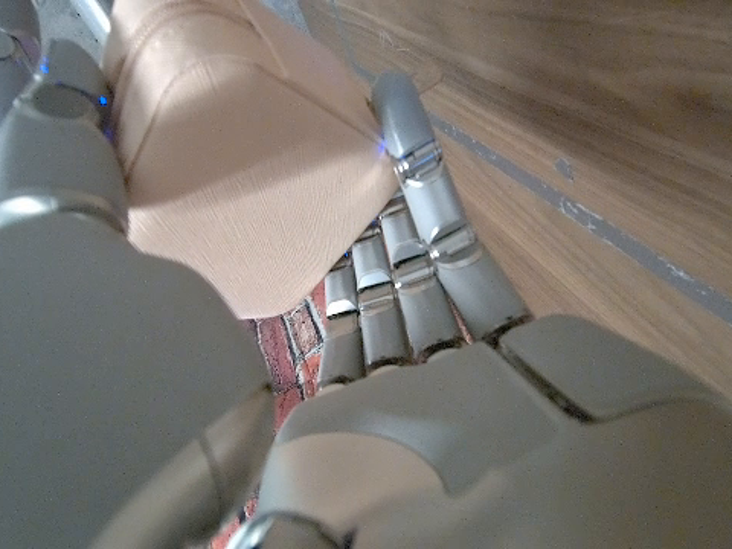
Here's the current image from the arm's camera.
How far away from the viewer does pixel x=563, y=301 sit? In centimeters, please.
36.4 cm
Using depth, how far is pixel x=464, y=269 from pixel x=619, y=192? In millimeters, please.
187 mm
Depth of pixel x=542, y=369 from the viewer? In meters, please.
0.063 m
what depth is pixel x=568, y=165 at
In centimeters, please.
25.5 cm
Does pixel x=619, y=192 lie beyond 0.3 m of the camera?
no
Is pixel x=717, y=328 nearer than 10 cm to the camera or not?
no
